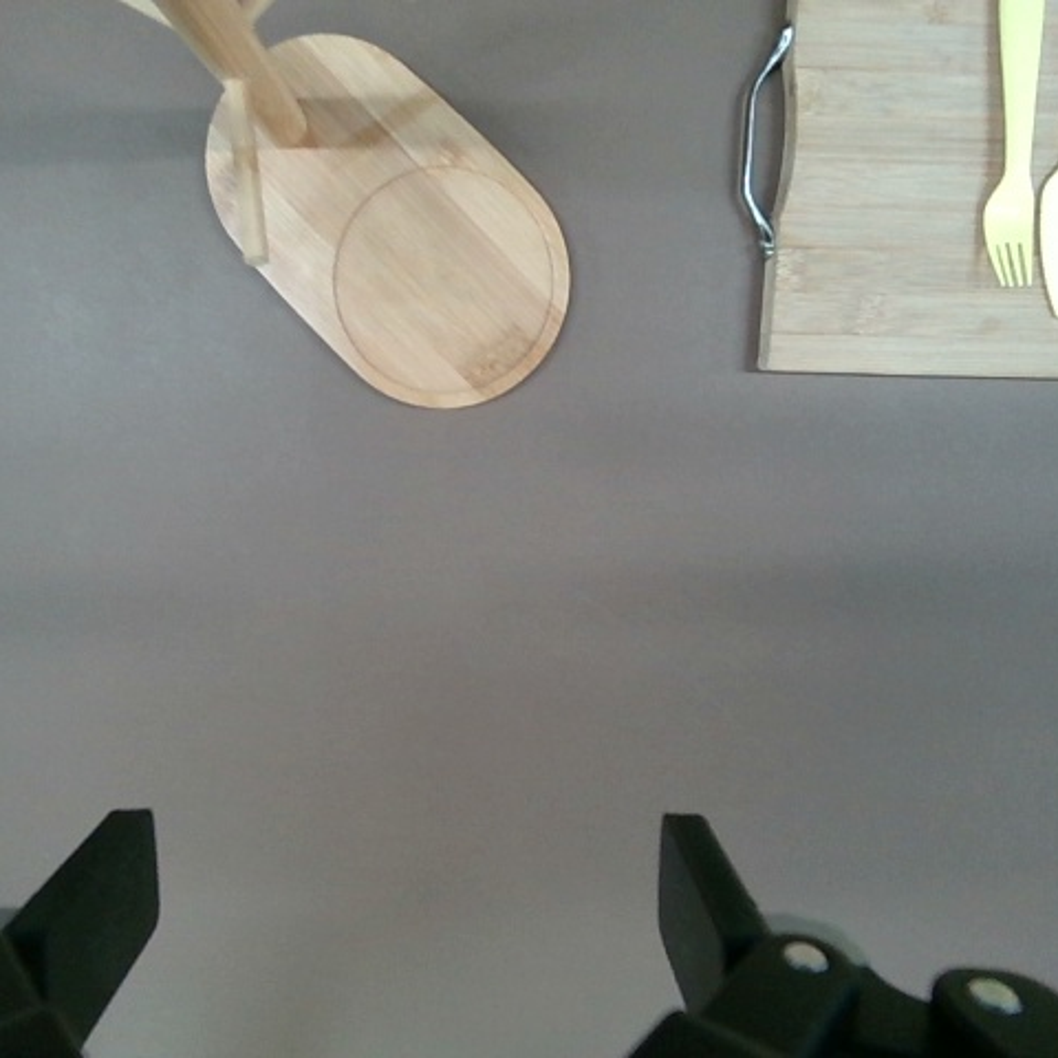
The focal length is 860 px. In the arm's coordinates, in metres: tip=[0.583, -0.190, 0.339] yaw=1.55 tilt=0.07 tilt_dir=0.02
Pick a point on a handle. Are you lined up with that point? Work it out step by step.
Handle: pixel (236, 65)
Spot straight below the gripper: (441, 551)
Offset right in the image ≈ -0.073 m
Offset up in the image ≈ 0.220 m
Image right, in the arm's axes = (cos(yaw), sin(yaw)) = (cos(1.55), sin(1.55)) = (0.021, 1.000)
Image up, in the arm's axes = (-sin(yaw), cos(yaw)) = (-1.000, 0.021)
Move = offset right * image right + offset up * image up = -0.073 * (0.021, 1.000) + 0.220 * (-1.000, 0.021) = (-0.222, -0.068) m
Target = tip + move = (0.583, -0.190) + (-0.222, -0.068) = (0.361, -0.258) m
Length of the move = sqrt((-0.222)^2 + (-0.068)^2) = 0.232 m
Lined up (within 0.02 m)? 0.232 >= 0.02, so no
